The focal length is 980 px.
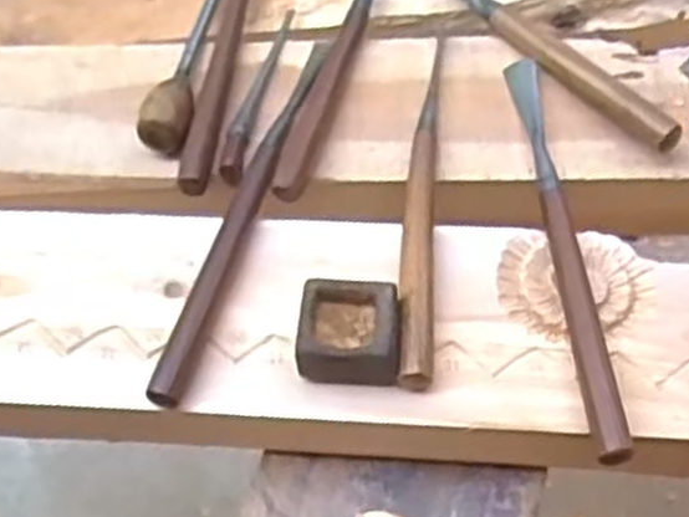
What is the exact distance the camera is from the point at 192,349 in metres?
0.502

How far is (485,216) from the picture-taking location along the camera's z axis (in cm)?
54.2

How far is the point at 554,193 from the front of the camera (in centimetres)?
52.9

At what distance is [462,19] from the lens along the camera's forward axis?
2.109 ft

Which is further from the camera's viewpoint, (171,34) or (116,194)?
(171,34)

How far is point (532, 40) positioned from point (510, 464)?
0.835 feet

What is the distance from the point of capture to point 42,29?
67.7cm

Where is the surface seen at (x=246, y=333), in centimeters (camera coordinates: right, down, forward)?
(-5.0, 3.9, 51.0)

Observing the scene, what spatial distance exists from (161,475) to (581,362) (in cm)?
69.8

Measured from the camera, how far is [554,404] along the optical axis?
0.471 metres

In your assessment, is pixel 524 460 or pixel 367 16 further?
pixel 367 16

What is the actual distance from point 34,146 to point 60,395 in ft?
0.561

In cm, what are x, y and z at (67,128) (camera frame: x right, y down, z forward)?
(-16.3, -7.6, 60.1)

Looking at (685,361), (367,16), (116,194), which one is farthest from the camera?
(367,16)

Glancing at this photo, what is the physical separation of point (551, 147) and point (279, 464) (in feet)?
0.778

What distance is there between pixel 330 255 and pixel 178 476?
2.005 feet

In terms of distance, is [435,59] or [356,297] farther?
[435,59]

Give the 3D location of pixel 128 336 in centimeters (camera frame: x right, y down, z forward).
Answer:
(-11.0, 4.0, 51.3)

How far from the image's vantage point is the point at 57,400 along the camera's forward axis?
0.496 m

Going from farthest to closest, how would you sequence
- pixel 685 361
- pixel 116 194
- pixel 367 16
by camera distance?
1. pixel 367 16
2. pixel 116 194
3. pixel 685 361

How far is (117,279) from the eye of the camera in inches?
21.07

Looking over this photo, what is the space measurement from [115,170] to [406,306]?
19.9cm

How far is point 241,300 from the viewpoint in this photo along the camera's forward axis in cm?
52.2
